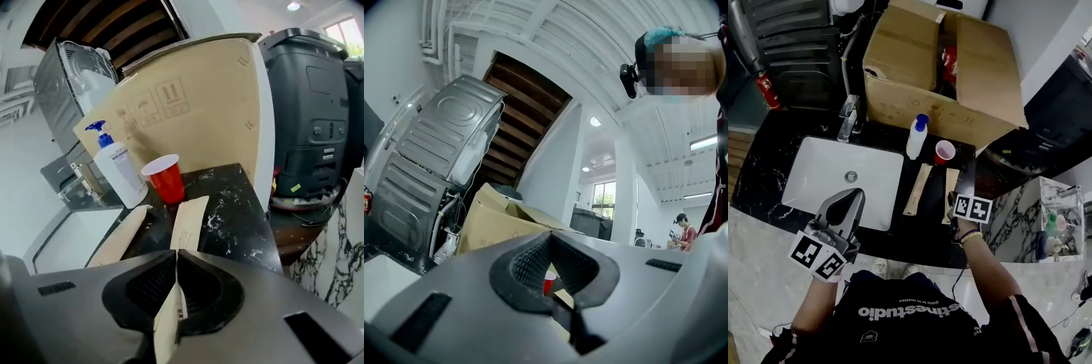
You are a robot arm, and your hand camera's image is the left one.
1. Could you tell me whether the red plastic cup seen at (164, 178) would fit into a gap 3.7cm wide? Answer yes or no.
no
